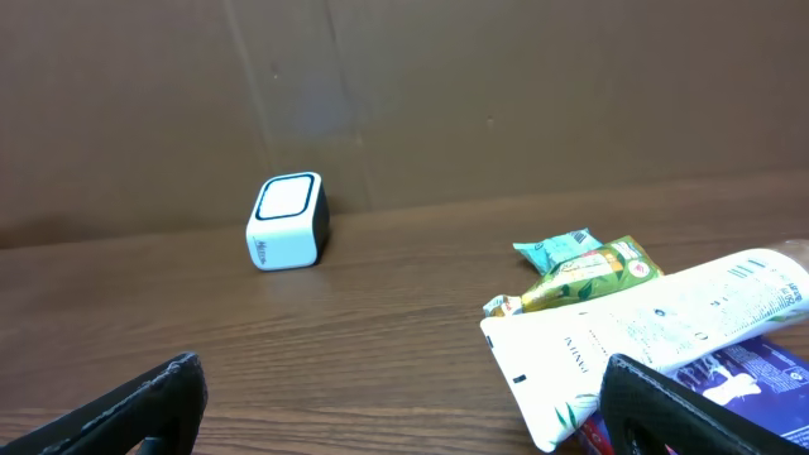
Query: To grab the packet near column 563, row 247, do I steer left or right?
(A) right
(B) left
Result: (A)
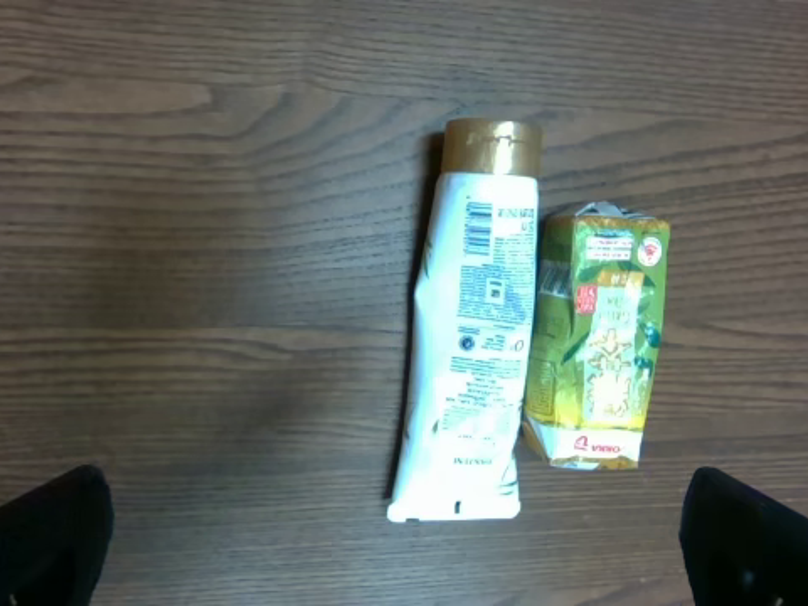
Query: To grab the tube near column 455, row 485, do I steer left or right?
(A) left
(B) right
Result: (B)
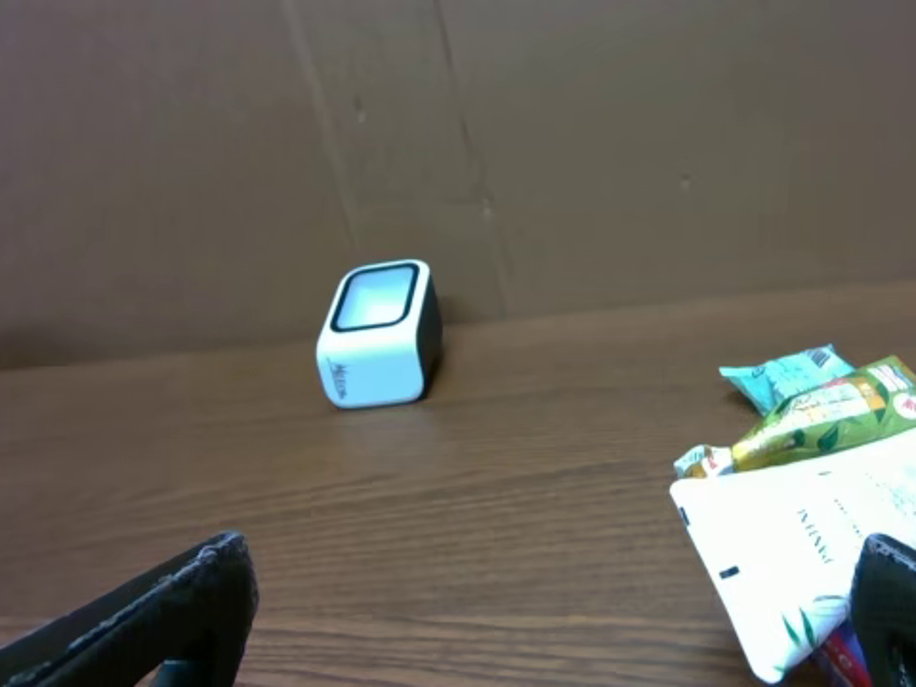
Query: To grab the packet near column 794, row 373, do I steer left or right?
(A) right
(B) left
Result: (A)
